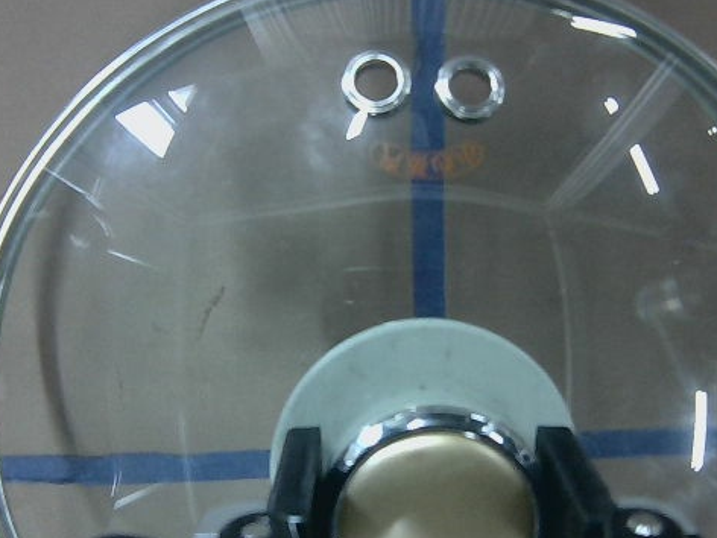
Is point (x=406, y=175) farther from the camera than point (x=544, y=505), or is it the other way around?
Point (x=406, y=175).
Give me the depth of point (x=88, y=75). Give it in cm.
21.6 cm.
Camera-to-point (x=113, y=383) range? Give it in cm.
22.9 cm.
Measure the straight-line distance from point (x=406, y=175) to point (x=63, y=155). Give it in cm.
10.1 cm.
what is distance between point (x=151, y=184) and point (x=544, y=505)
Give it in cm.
14.7 cm.
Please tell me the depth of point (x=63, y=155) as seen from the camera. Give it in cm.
21.0 cm.
